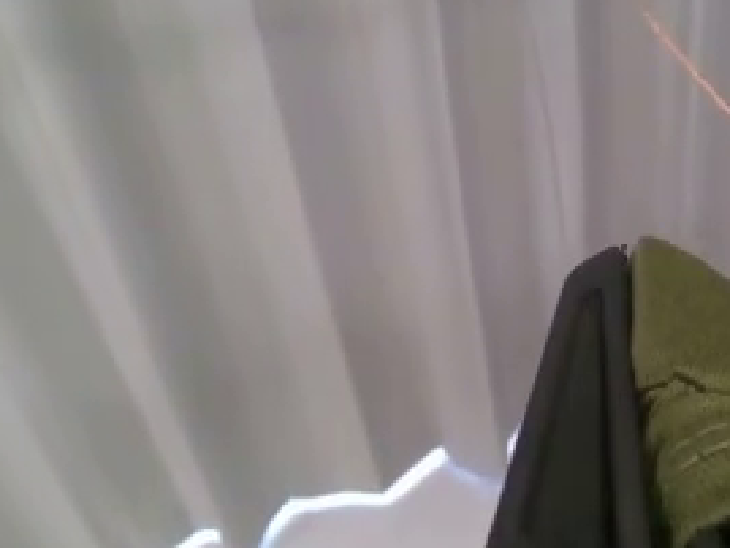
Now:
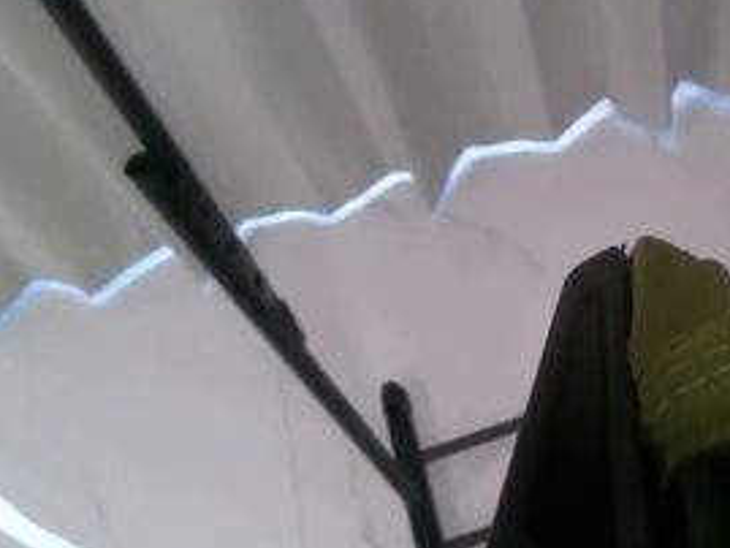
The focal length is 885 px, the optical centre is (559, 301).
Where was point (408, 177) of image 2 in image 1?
[216, 537]
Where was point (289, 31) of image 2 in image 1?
[86, 380]
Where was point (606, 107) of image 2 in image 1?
[440, 456]
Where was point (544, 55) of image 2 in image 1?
[370, 404]
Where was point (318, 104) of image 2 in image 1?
[115, 457]
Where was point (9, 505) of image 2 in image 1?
out of view
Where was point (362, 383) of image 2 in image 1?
out of view
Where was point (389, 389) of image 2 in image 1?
out of view
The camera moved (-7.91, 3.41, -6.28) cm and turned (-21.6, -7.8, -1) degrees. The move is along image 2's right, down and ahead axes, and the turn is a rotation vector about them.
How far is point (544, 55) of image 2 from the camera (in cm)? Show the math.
Same point in image 1: (370, 404)
Lens distortion: small
Without the rotation = (370, 404) rotated by (21.6, 7.8, 1) degrees = (492, 63)
Shift in x = 492 - 544 = -52 px
Pixels from centre = 492 - 559 = -67 px
Depth = (focal length * move right - pixels from centre * move ahead) / shift = (885 * (-7.91) - (-67) * (-6.28)) / (-52) = (-7000.35 - 420.76) / (-52) = -7421.11 / (-52) = 142.7 cm
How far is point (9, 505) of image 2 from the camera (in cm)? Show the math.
Same point in image 1: out of view, so can't triangulate
Depth: about 130.9 cm
